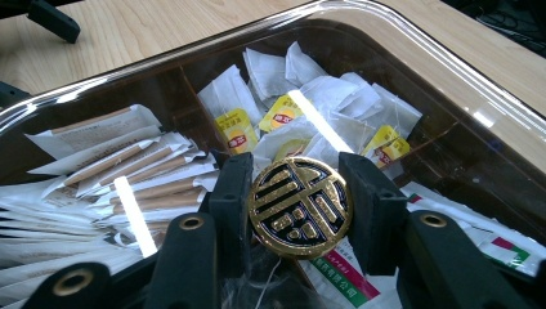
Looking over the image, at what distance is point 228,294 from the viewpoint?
11.0cm

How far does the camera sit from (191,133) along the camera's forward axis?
0.193m

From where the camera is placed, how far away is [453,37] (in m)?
0.312

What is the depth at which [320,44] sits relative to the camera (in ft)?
0.721

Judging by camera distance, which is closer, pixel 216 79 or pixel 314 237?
pixel 314 237

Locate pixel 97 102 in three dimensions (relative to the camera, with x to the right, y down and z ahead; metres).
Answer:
(-0.105, -0.031, 0.166)

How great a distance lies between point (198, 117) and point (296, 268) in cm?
12.0

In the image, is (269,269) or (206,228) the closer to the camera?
(206,228)

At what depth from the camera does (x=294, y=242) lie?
81 mm

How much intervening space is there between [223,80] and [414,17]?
272 mm

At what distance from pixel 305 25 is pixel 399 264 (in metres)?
0.188

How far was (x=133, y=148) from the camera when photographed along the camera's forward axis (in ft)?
0.546

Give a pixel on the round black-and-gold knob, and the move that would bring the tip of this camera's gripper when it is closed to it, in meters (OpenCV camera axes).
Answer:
(300,207), offset (0.000, 0.010, -0.025)

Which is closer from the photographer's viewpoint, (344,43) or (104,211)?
(104,211)

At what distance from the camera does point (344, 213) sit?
85 millimetres

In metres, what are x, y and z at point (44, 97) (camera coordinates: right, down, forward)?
(-0.129, -0.032, 0.157)

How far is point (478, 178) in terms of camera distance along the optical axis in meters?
0.165

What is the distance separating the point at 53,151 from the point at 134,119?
48 millimetres
